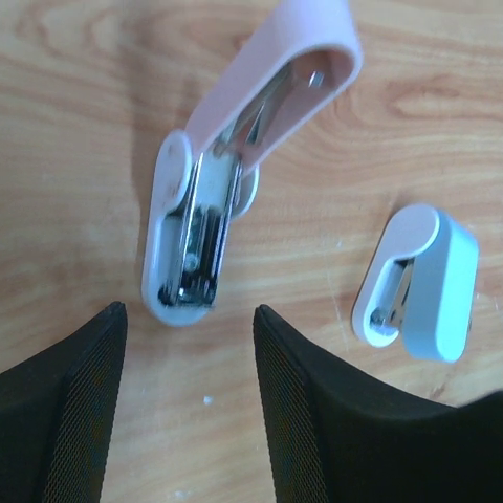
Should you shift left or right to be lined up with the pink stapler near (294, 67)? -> right
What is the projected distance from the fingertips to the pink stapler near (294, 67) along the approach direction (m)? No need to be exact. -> 0.02
